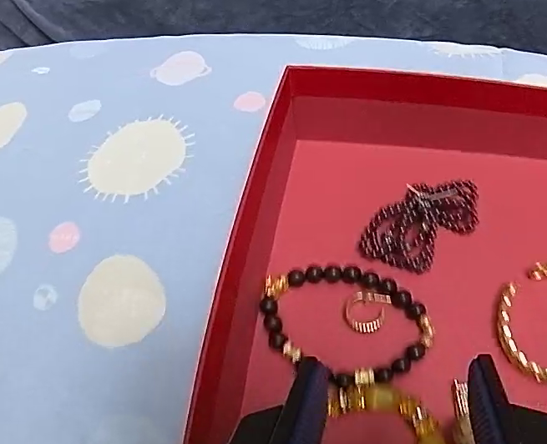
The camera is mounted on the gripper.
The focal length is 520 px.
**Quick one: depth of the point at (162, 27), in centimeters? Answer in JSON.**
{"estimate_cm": 75.9}

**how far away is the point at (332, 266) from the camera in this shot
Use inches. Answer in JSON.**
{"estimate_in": 8.6}

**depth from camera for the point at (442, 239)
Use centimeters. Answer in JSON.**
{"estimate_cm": 22.7}

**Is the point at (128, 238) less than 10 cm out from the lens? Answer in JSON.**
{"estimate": false}

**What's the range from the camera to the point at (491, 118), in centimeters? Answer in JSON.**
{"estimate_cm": 23.5}

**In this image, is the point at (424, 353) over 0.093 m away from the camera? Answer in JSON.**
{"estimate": true}

